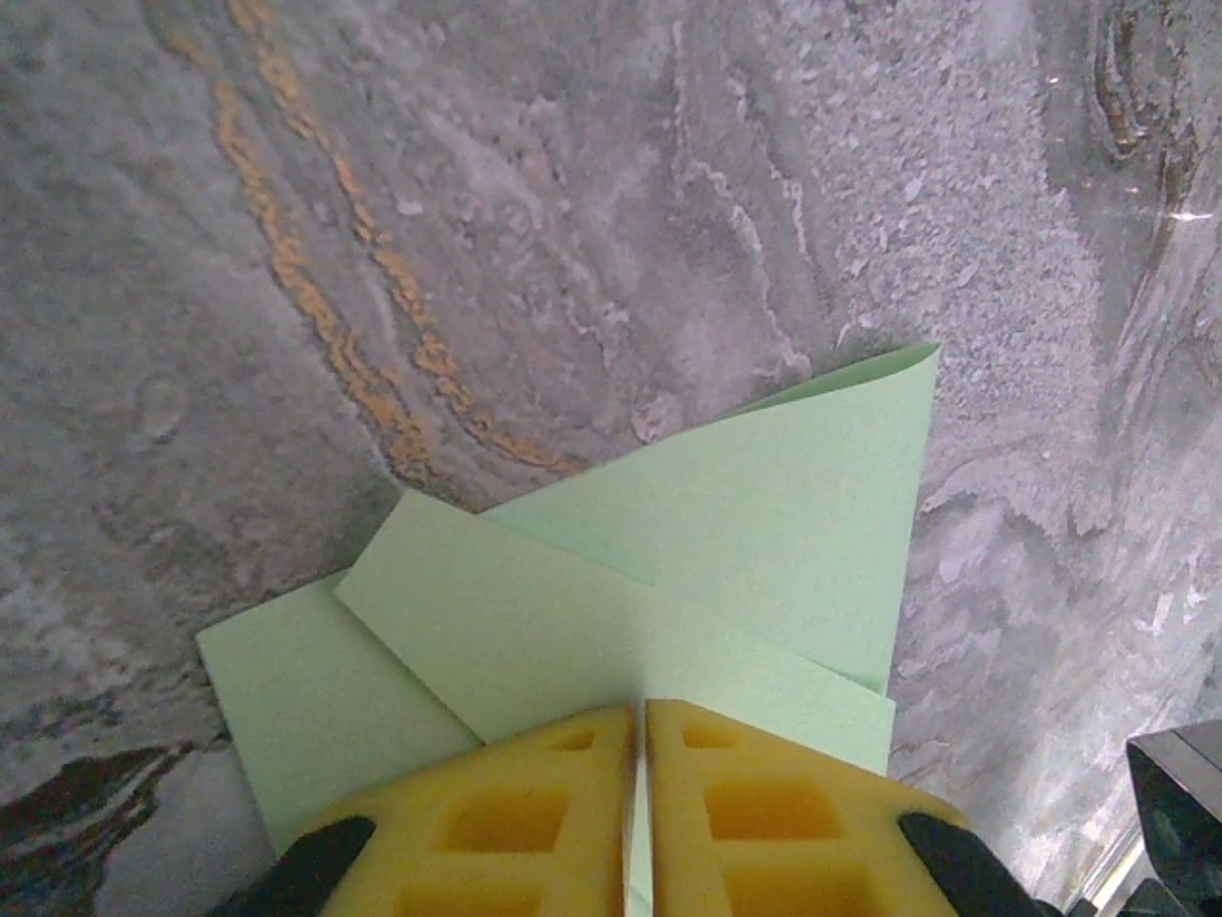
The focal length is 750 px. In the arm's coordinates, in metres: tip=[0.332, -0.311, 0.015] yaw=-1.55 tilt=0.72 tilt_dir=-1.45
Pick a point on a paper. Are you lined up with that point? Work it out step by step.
Paper: at (329, 717)
Spot straight below the gripper: (626, 738)
Error right in the image ≈ -0.034 m
Error up in the image ≈ 0.024 m
Image right, in the arm's axes = (cos(yaw), sin(yaw)) = (cos(-1.55), sin(-1.55)) = (0.021, -1.000)
Image up, in the arm's axes = (-sin(yaw), cos(yaw)) = (1.000, 0.021)
Move = error right × image right + error up × image up = -0.034 × (0.021, -1.000) + 0.024 × (1.000, 0.021) = (0.023, 0.035) m
Target = tip + move = (0.332, -0.311) + (0.023, 0.035) = (0.355, -0.276) m
Distance to move = √(0.023² + 0.035²) = 0.042 m
Lined up (within 0.02 m)? 0.042 ≥ 0.02, so no
